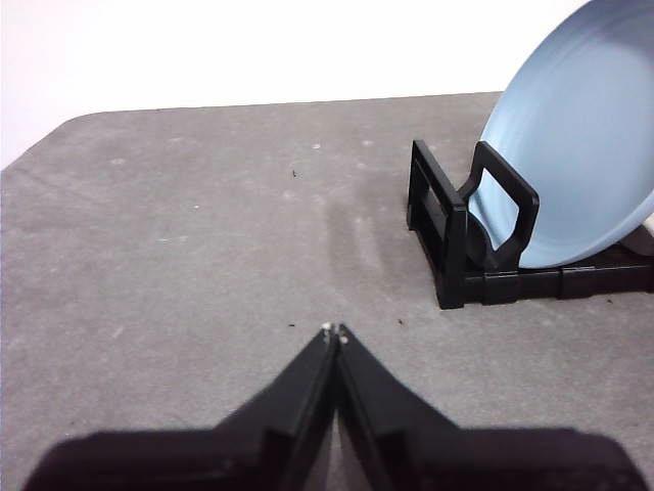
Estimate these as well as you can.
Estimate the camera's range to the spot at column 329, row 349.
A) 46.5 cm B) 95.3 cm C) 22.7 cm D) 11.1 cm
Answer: D
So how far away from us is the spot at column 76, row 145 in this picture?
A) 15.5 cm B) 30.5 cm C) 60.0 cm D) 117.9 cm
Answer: C
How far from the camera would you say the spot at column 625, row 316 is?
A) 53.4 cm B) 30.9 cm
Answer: B
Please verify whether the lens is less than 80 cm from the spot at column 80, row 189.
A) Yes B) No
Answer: A
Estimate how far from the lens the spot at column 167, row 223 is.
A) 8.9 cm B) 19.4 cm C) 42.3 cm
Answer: C
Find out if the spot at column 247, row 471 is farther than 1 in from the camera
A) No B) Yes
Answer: B
